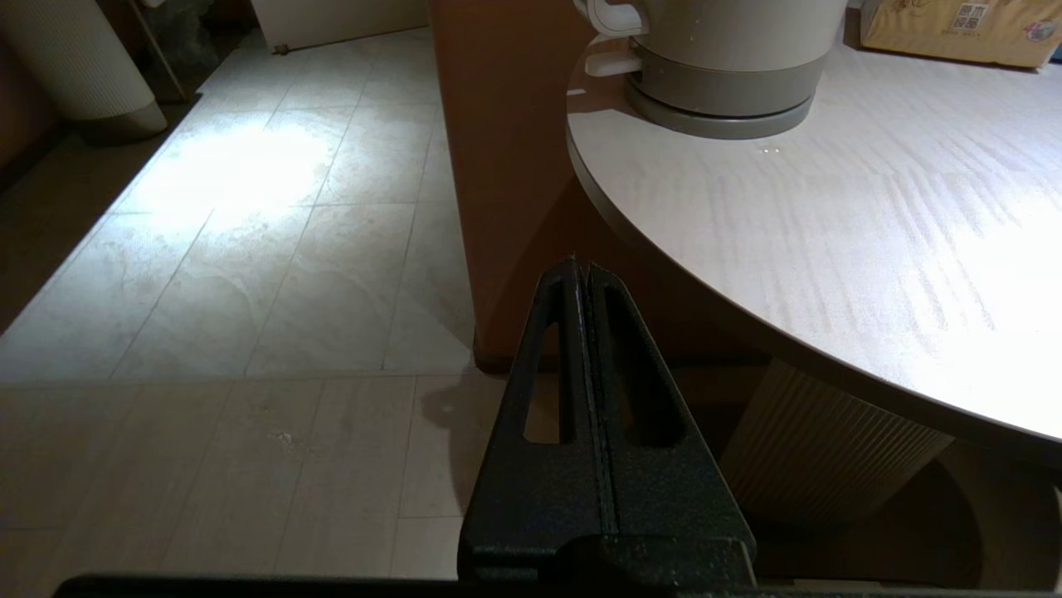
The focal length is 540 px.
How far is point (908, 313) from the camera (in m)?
0.266
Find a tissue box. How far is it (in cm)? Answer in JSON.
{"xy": [1001, 31], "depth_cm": 42.1}
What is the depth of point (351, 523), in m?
0.900
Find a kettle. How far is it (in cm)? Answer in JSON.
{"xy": [724, 59], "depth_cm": 34.0}
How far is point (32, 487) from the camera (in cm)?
95.9
